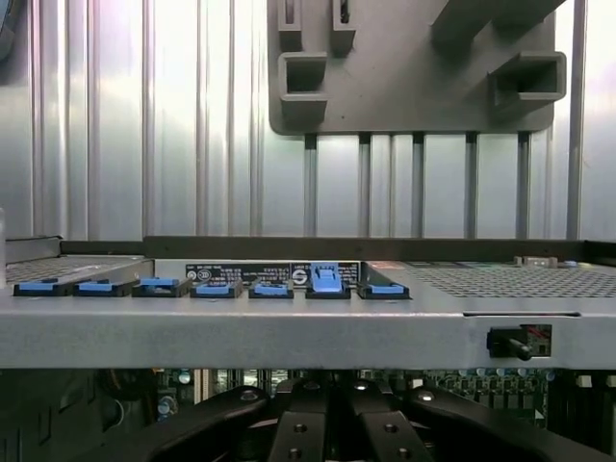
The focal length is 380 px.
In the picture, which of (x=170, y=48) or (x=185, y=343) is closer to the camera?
(x=185, y=343)

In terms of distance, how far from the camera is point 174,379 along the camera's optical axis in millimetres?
259

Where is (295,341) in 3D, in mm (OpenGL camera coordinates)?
(-4, -31, -110)

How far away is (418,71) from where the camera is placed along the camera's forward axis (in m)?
0.272

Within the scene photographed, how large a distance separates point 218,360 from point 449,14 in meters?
0.249

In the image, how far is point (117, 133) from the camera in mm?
273

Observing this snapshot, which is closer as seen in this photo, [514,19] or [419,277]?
[419,277]

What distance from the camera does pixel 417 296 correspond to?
0.137m

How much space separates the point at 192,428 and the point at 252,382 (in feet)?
0.595

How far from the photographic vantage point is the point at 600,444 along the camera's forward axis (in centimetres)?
26.5

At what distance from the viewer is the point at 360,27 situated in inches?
10.61

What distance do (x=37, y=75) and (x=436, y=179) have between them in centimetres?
30.0

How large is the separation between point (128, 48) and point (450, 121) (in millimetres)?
239

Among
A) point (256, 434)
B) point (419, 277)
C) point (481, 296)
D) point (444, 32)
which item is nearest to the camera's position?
point (256, 434)

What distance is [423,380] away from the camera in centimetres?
25.8

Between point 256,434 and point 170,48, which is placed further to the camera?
point 170,48

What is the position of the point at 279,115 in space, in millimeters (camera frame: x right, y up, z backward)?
(-20, 85, -271)

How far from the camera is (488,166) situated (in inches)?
11.05

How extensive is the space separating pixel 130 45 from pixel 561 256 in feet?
1.129

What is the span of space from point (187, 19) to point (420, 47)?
0.169 m

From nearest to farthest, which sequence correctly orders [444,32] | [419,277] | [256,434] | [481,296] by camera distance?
1. [256,434]
2. [481,296]
3. [419,277]
4. [444,32]

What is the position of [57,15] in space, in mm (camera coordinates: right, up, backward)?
(-179, 157, -269)

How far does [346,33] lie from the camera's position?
24.9 centimetres
